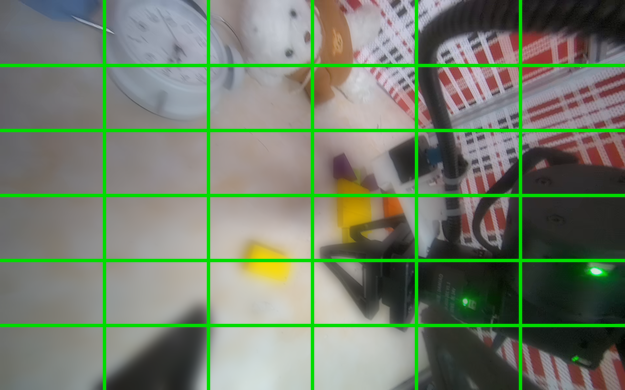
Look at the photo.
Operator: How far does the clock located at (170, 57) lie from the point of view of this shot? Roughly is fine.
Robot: Approximately 226 mm
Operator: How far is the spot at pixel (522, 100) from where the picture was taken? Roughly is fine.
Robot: Approximately 717 mm
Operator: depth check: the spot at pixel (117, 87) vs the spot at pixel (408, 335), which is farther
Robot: The spot at pixel (408, 335)
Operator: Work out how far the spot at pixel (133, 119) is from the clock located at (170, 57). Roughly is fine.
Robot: Approximately 71 mm
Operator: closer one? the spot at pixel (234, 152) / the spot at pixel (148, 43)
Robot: The spot at pixel (148, 43)
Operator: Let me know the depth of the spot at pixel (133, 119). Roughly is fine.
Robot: Approximately 229 mm
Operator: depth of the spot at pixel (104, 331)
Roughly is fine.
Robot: Approximately 185 mm
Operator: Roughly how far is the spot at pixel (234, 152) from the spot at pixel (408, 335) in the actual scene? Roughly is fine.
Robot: Approximately 506 mm
